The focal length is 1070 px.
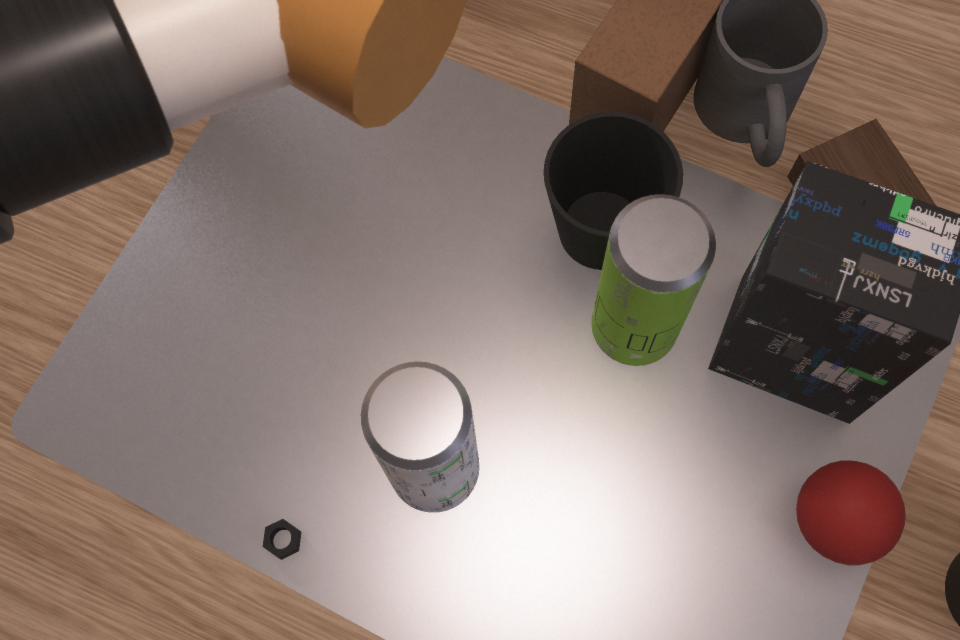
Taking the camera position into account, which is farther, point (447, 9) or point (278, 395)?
point (278, 395)

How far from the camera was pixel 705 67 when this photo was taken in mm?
665

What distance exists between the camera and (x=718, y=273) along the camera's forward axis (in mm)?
666

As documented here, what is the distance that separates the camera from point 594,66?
2.045ft

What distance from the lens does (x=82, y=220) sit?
0.691 metres

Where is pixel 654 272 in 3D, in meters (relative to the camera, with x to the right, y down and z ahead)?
(0.085, -0.023, 0.524)

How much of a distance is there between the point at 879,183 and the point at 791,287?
190 millimetres

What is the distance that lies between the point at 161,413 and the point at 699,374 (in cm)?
32.6

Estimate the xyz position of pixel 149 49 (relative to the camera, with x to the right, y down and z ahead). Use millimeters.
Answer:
(-104, -85, 336)

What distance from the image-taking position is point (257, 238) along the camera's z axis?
68.2 centimetres

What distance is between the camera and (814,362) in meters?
0.570

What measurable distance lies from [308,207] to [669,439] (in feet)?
0.887

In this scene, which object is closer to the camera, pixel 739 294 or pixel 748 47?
pixel 739 294

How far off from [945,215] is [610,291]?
0.165m

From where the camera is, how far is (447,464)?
0.508m

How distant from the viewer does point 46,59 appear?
32.2 centimetres

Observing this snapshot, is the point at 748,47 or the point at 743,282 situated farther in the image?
the point at 748,47
